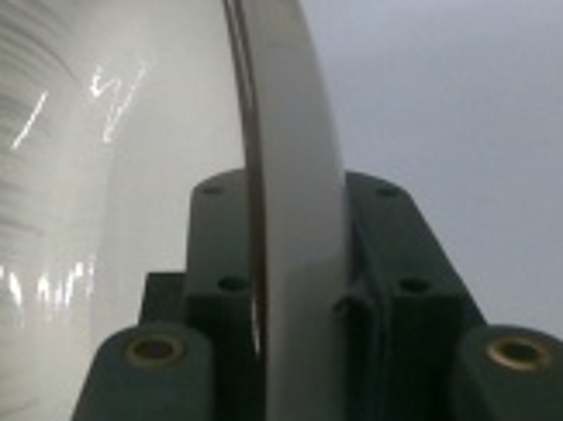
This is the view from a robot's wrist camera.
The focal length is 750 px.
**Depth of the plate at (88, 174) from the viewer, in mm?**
194 millimeters

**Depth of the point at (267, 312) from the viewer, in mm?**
72 millimeters

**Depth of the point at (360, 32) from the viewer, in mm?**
325 millimeters

